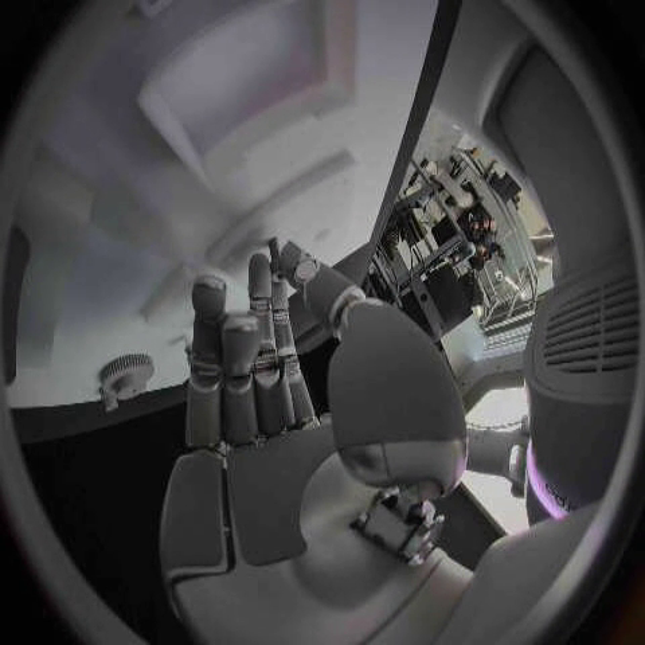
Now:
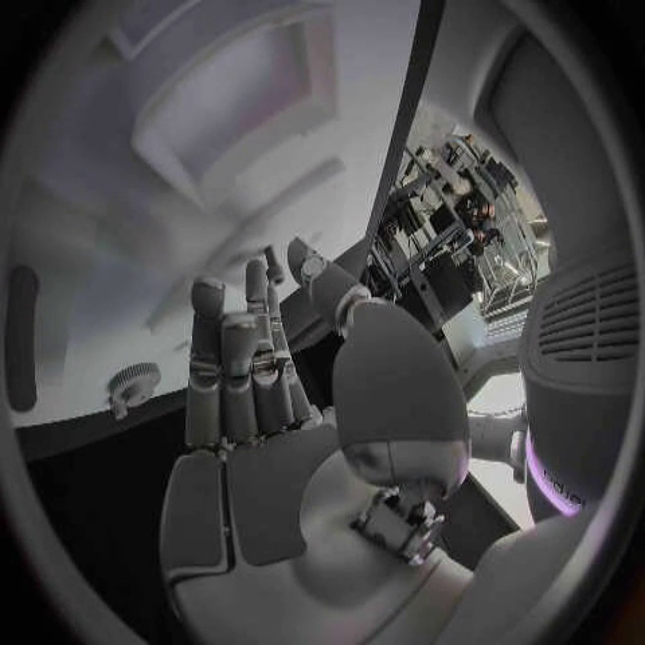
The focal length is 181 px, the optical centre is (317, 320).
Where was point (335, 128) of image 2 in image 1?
[349, 119]
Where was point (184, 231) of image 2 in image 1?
[186, 212]
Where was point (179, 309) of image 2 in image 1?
[176, 300]
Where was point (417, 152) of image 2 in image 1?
[421, 163]
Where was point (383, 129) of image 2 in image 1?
[396, 128]
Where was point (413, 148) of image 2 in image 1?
[418, 159]
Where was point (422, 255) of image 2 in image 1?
[423, 266]
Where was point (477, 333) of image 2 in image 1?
[476, 347]
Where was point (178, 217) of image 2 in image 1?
[180, 194]
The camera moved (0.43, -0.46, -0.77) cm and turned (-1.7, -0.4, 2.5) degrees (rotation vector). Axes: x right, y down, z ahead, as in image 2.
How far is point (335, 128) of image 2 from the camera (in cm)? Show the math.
In image 1: (349, 119)
Lens distortion: too large to triangulate
Estimated depth ~ 8.3 cm
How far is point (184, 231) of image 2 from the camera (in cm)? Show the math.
In image 1: (186, 212)
Lens distortion: too large to triangulate
Estimated depth ~ 7.9 cm
